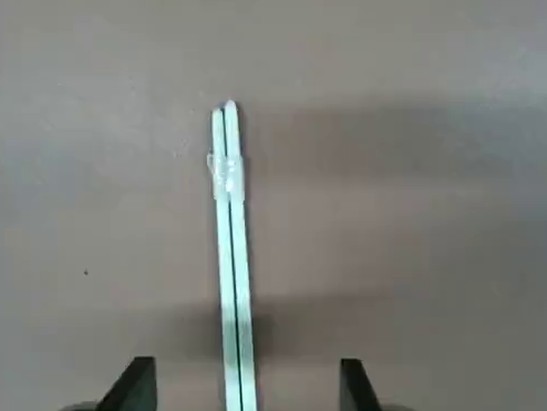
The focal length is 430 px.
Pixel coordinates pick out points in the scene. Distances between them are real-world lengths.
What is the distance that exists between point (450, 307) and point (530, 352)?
45 millimetres

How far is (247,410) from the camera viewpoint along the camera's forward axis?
19.9cm

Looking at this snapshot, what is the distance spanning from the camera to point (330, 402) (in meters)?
0.20

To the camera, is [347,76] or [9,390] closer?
[347,76]

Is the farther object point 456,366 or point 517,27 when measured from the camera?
point 456,366

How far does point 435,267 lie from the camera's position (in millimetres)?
187

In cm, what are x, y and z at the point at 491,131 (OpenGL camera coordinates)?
(8.9, 3.0, -17.8)

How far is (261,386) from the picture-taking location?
0.20 meters

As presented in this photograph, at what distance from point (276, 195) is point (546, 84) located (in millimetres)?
117

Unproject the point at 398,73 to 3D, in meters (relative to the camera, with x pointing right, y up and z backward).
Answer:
(0.050, 0.053, -0.176)

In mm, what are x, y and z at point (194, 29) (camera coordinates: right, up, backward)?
(-32, 70, -175)

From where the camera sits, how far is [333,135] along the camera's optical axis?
18.0 centimetres

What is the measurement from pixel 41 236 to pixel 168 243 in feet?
0.19

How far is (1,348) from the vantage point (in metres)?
0.20

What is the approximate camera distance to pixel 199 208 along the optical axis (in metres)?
0.19

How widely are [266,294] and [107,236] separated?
0.07 metres

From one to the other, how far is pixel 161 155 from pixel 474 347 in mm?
164

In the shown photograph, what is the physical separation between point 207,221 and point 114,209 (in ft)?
0.13

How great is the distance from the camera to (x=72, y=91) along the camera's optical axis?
0.18m

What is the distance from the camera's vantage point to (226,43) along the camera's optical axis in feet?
0.58

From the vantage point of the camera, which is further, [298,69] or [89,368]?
[89,368]
